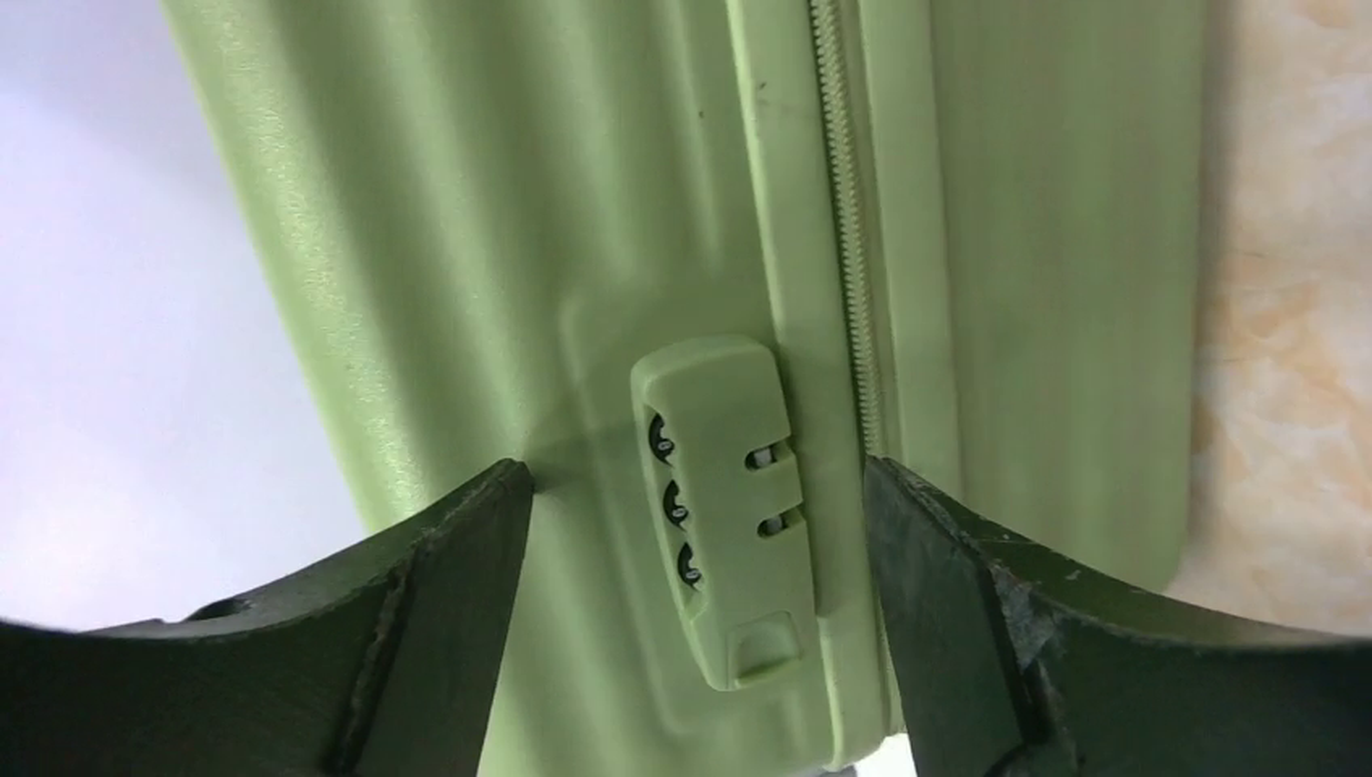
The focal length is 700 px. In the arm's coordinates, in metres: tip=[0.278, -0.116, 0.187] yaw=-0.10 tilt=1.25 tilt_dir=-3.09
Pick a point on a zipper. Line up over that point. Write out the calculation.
Zipper: at (830, 55)
Going straight down, the gripper lands at: (746, 464)
Error right in the picture ~ -0.046 m, ignoring height (the point only appears right of the landing spot because of the viewpoint)
Error up in the picture ~ 0.060 m
Picture right, in the arm's axes = (cos(yaw), sin(yaw)) = (cos(-0.10), sin(-0.10)) = (0.995, -0.100)
Picture up, in the arm's axes = (-sin(yaw), cos(yaw)) = (0.100, 0.995)
Move = error right * picture right + error up * picture up = -0.046 * (0.995, -0.100) + 0.060 * (0.100, 0.995) = (-0.040, 0.064) m
New position = tip + move = (0.278, -0.116) + (-0.040, 0.064) = (0.238, -0.052) m
Length of the move = sqrt((-0.040)**2 + 0.064**2) = 0.075 m
Lined up before the move (within 0.02 m)? 0.075 >= 0.02, so no
